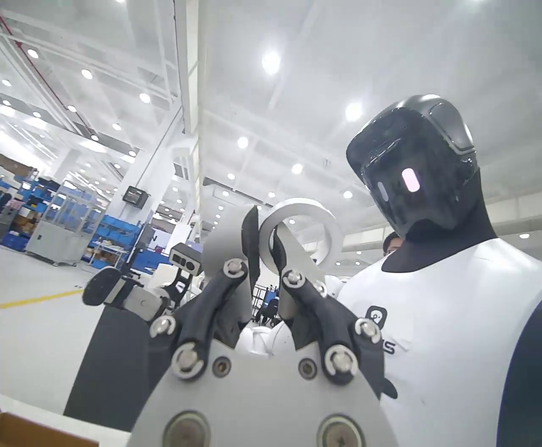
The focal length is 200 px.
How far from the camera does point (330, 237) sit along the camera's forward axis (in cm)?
13.3

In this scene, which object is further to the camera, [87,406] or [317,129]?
[317,129]

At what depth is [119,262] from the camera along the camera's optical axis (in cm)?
515.1

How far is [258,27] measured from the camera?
3632 mm

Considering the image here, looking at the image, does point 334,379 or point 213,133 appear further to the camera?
point 213,133

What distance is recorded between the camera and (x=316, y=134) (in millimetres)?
5304

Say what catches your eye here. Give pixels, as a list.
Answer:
- metal ring (302, 207)

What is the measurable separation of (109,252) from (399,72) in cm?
759.2

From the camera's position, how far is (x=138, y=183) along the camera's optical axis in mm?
5548

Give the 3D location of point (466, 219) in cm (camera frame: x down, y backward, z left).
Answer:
(-1.0, -28.1, -29.9)

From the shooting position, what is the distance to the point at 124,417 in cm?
93.0

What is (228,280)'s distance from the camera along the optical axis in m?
0.087

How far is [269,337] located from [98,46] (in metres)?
6.782

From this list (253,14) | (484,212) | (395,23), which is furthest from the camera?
(253,14)

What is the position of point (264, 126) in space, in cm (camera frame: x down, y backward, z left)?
(-274.1, -552.3, -0.6)

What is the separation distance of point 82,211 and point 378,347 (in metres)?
6.373

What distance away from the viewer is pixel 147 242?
579.7cm

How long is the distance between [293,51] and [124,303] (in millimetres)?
5062
